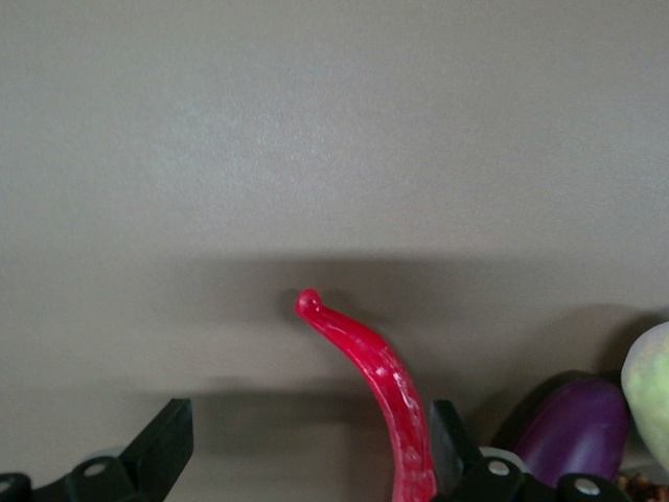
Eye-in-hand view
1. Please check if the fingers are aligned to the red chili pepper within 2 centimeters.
No
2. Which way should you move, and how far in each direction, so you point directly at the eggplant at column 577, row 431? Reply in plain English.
The sideways and vertical offset from the gripper's axis to the eggplant at column 577, row 431 is 10.3 centimeters to the right and 0.5 centimeters down.
